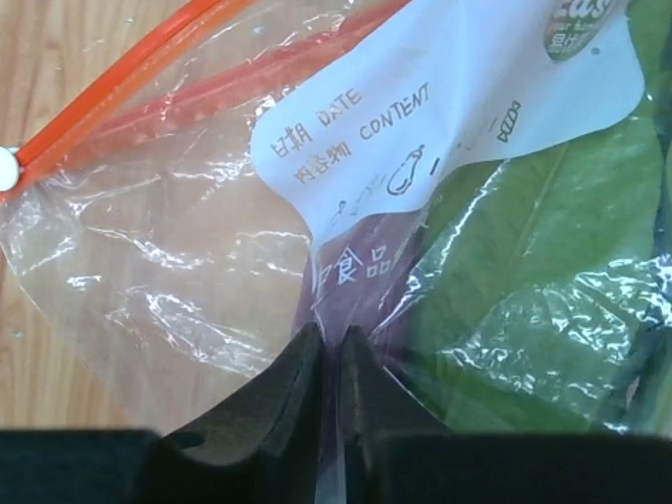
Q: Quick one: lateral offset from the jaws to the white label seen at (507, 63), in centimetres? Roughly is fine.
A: right 5
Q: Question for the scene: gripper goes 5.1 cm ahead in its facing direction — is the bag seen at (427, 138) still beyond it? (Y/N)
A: N.
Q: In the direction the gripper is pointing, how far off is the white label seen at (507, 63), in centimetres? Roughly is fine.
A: 5
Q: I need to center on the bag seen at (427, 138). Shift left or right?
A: right
